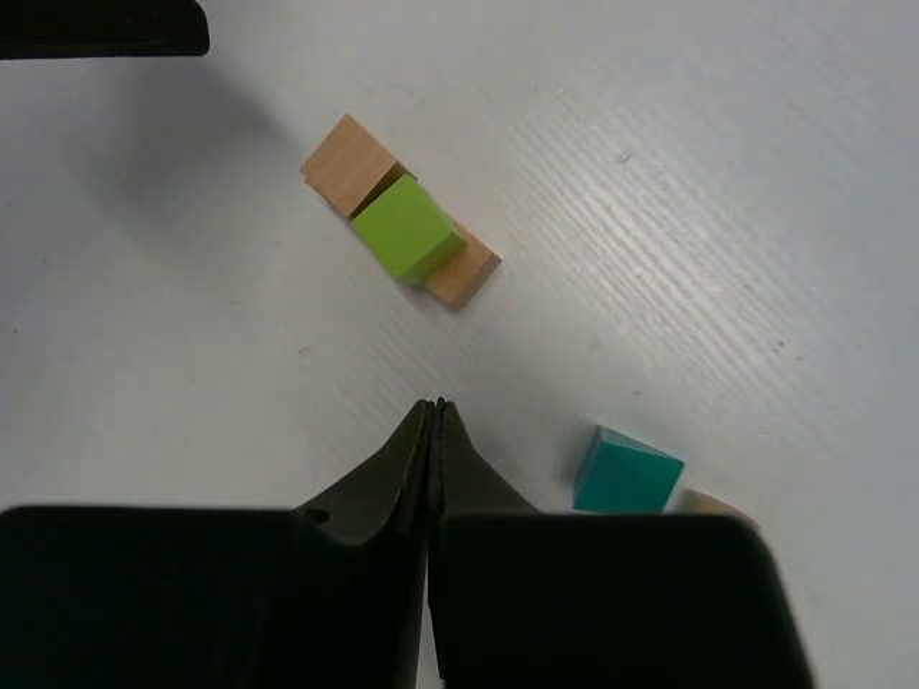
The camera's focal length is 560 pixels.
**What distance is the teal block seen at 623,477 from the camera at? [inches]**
7.6

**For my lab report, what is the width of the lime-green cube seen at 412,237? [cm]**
2.5

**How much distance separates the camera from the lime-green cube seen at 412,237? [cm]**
17.9

